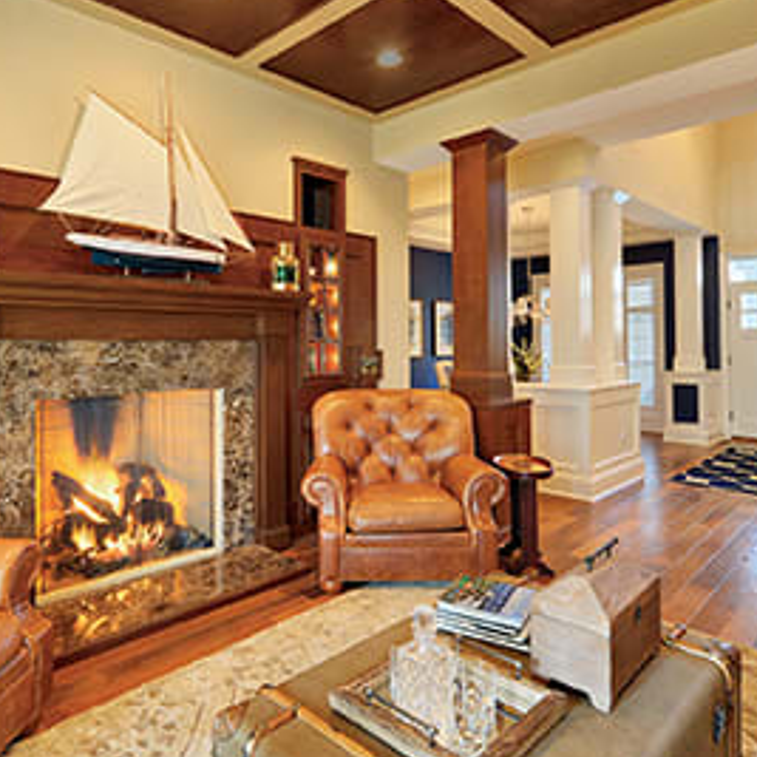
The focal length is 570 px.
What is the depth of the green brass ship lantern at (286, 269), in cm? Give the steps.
Edge pixels: (285, 240), (284, 292)
Real size ≈ 32.0 cm
Size in the image = √((285 − 284)² + (292 − 240)²) = 52 px
Distance = focal length × real size / size in the image = 570 × 32.0 / 52 = 350.8 cm
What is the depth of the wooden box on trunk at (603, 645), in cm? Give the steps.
Edge pixels: (607, 563), (605, 713)
Real size ≈ 33.9 cm
Size in the image = √((607 − 605)² + (713 − 563)²) = 150 px
Distance = focal length × real size / size in the image = 570 × 33.9 / 150 = 128.8 cm
